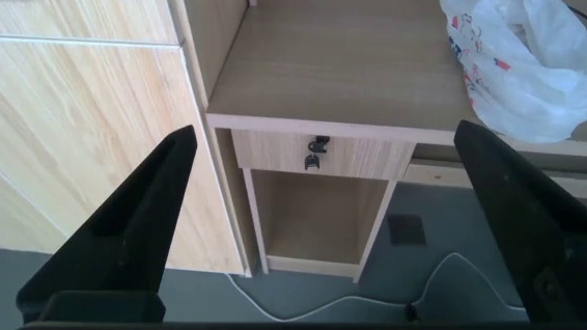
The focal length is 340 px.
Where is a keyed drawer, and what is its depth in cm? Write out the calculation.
Pixel: (360, 158)
Opposite edges: (235, 149), (408, 161)
Span in pixels = sqrt((408 - 235)**2 + (161 - 149)**2) = 173 px
Actual span ~ 29.2 cm
Distance = focal length * actual span / span in pixels = 340 * 29.2 / 173 = 57.4 cm
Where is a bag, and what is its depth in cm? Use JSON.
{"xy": [501, 53], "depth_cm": 43.9}
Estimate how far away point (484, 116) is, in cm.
48.7
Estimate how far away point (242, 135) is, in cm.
54.7
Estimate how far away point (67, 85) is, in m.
0.486
